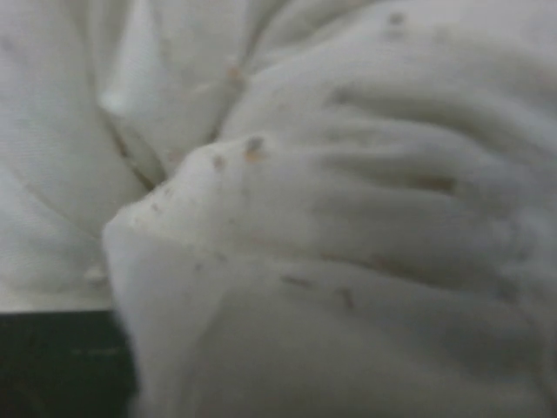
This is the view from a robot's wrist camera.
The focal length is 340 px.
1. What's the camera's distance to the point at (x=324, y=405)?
The camera is 2.9 cm from the point at (x=324, y=405).
